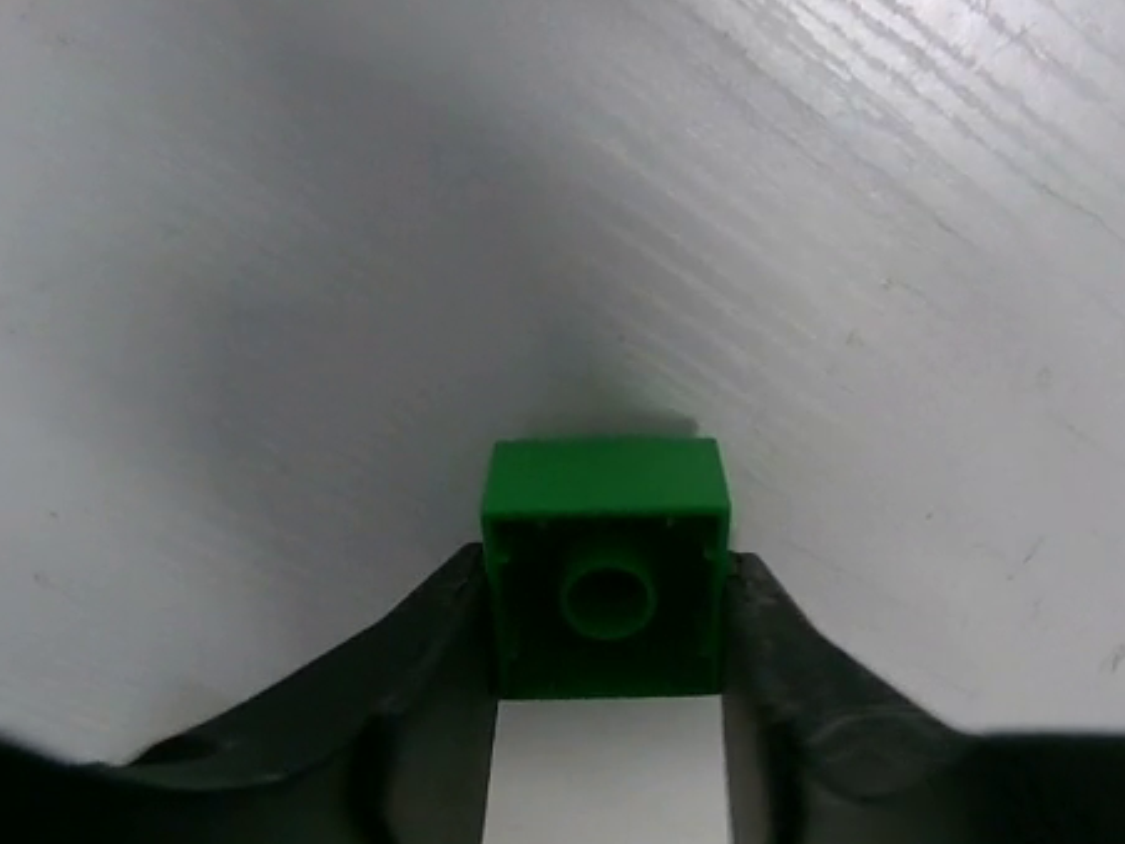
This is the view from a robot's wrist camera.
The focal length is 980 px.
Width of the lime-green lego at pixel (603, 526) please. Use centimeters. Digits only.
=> 3.1
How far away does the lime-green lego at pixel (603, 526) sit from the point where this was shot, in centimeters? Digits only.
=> 12.8
